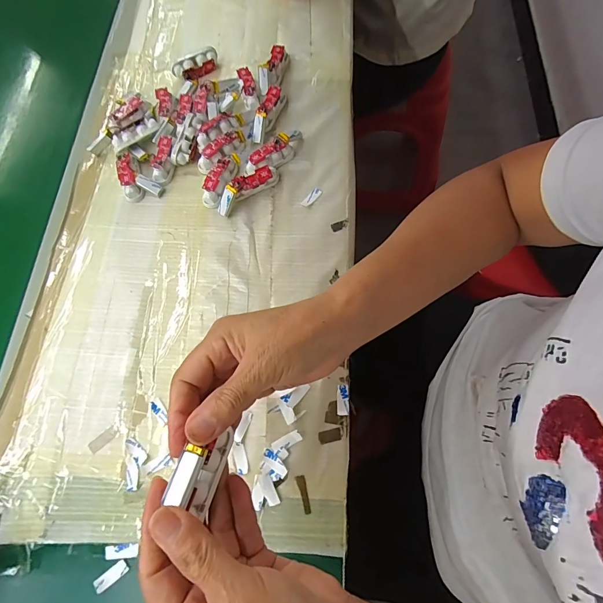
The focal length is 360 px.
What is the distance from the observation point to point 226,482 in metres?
0.226

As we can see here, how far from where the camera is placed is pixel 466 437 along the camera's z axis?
35.2cm

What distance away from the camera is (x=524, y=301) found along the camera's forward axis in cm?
40.8

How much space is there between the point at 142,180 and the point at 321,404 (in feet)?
1.029

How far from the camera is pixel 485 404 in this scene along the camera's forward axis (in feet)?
1.147

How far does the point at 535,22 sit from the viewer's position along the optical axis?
145.6cm

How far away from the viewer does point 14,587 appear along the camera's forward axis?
0.978 ft

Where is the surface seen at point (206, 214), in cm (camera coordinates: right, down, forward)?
(-10.5, -9.7, 40.3)

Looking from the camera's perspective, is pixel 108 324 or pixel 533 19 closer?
pixel 108 324

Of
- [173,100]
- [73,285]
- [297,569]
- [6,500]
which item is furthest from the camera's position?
[173,100]

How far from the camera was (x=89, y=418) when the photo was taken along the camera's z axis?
0.337 m

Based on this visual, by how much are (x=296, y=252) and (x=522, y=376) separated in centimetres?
23.7

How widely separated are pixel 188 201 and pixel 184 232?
39 mm

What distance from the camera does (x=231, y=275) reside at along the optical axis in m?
0.376

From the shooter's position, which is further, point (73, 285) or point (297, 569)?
point (73, 285)

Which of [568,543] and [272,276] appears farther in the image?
[272,276]

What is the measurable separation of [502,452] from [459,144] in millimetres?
1400

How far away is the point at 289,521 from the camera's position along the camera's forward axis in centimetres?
30.0

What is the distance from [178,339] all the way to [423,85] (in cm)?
78.3

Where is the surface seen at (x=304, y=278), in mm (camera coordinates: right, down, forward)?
(3, -23, 367)

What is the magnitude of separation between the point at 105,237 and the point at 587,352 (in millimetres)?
449

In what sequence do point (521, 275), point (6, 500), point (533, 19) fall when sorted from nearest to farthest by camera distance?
point (6, 500)
point (521, 275)
point (533, 19)

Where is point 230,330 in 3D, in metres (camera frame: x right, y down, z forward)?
(-0.047, 0.019, 0.241)
